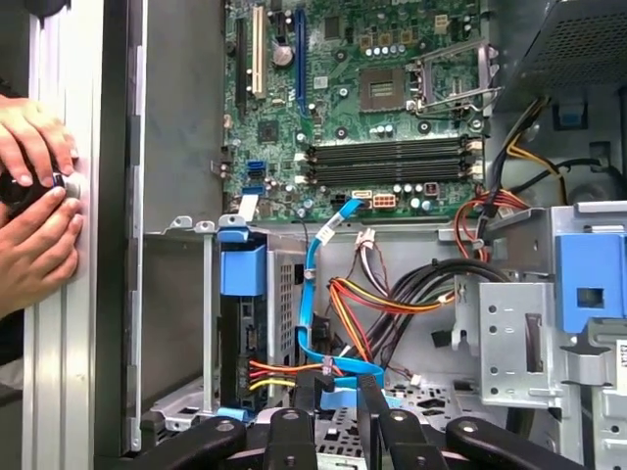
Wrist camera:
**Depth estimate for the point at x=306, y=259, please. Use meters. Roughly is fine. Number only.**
0.31

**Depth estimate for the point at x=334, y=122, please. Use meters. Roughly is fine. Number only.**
0.37

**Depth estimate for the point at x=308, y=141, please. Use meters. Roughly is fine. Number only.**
0.37

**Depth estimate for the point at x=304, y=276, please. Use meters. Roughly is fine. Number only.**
0.31

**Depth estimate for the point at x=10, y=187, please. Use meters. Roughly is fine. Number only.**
0.42

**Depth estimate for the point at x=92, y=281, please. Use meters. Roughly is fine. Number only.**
0.45

